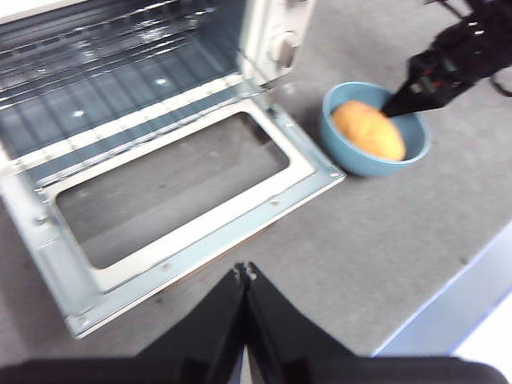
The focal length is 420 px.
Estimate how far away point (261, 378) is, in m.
0.093
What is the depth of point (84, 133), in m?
0.408
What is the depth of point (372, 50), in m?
0.611
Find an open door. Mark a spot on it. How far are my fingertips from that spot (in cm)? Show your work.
Where the fingertips would meet: pixel (247, 292), depth ≈ 12.3 cm
Open door: pixel (302, 178), depth ≈ 42.7 cm
Ahead = object depth − fingertip depth = 42.7 − 12.3 = 30.4 cm
Right of the fingertips ≈ 5.8 cm
Down from the fingertips ≈ -4.4 cm
Straight-line distance = √(ahead² + right² + down²) = √(30.4² + 5.8² + (-4.4)²) = 31.3 cm
